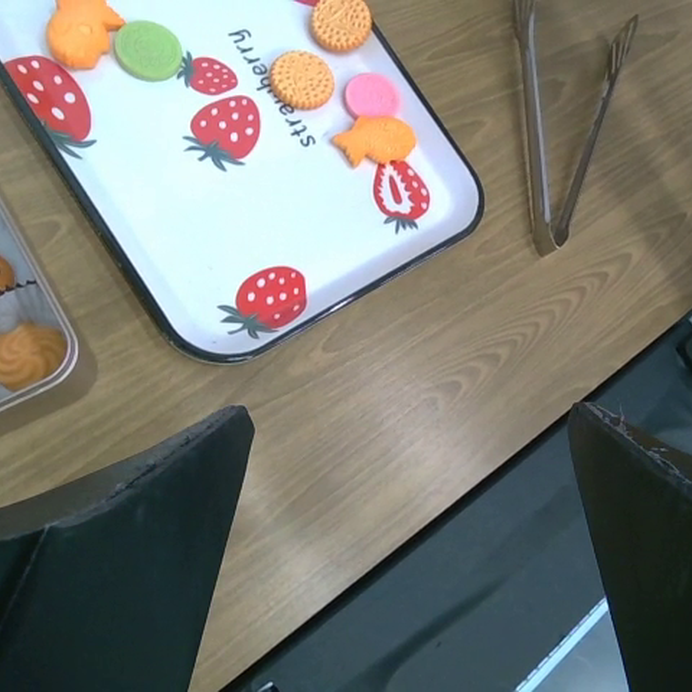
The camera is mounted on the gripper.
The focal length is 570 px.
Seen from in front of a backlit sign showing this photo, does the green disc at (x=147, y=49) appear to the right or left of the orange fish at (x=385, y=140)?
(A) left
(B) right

(A) left

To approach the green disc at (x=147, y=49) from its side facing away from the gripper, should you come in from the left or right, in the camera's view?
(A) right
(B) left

(B) left

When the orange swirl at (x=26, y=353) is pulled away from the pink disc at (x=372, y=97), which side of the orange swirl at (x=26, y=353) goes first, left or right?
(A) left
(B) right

(A) left

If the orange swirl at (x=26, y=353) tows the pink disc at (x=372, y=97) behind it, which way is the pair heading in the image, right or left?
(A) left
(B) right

(A) left

